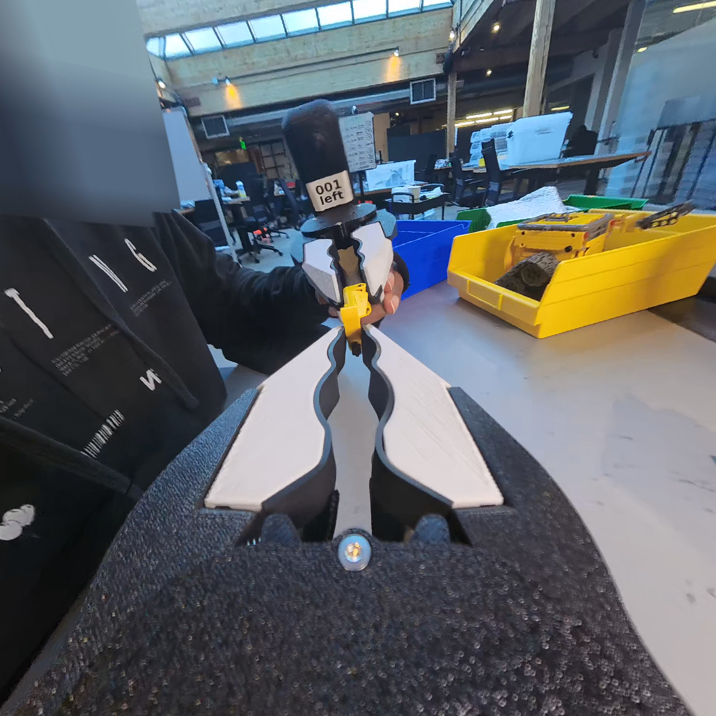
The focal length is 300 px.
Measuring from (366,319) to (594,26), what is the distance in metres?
7.72

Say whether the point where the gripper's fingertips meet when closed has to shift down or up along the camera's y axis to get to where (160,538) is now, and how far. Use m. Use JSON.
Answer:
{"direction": "down", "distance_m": 0.049}

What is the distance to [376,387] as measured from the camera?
0.348 ft

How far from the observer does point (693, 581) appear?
0.16m

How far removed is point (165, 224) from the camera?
1.127ft

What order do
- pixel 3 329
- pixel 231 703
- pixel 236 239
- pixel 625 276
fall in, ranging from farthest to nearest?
pixel 236 239 → pixel 625 276 → pixel 3 329 → pixel 231 703

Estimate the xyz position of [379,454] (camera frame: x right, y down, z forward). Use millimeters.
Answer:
(5, 24, 74)

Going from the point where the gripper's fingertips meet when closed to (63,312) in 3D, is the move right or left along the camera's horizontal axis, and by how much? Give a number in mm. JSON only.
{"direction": "left", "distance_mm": 202}

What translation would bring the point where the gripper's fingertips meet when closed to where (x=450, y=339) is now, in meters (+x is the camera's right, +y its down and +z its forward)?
(0.129, -0.011, 0.265)

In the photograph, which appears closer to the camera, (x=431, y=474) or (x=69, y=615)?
(x=431, y=474)

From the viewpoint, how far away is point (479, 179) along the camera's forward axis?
13.437 feet

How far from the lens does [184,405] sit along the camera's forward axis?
0.918ft

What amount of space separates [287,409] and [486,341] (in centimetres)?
37.1

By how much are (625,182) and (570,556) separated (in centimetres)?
642.4

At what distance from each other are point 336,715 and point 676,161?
20.438 ft

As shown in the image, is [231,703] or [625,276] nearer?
[231,703]

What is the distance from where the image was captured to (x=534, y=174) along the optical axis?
3.08 meters

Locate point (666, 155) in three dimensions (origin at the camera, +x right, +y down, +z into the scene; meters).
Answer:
(4.094, -2.680, 3.980)

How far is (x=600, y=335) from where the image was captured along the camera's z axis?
375mm

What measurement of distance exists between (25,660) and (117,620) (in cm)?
22.6

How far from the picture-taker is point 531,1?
445.2cm

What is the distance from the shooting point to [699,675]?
0.436 feet

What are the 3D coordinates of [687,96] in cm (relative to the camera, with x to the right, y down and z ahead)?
(396.2, -314.6, 361.3)

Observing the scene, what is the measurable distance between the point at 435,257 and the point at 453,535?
1.877ft

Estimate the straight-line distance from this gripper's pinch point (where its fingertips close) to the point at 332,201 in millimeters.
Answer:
195

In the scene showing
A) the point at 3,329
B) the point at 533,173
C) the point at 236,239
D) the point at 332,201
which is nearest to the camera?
the point at 3,329

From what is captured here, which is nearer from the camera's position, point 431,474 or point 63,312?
point 431,474
